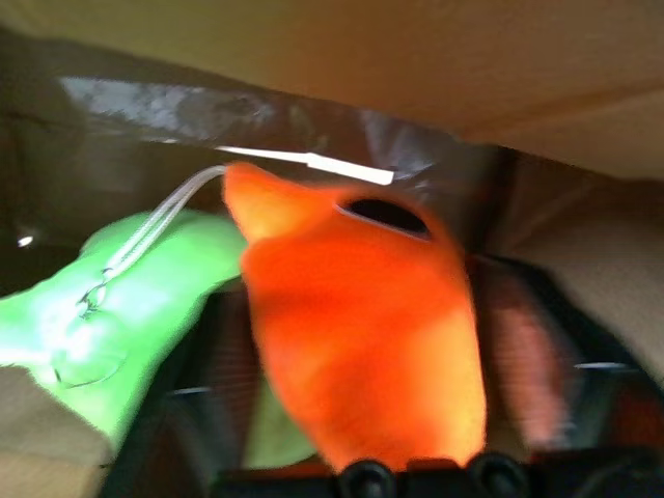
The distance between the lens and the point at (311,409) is 7.5 centimeters.
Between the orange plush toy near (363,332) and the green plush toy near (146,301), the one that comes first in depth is the orange plush toy.
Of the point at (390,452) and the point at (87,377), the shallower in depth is the point at (390,452).
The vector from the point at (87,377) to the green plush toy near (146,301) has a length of 2.2 centimeters.
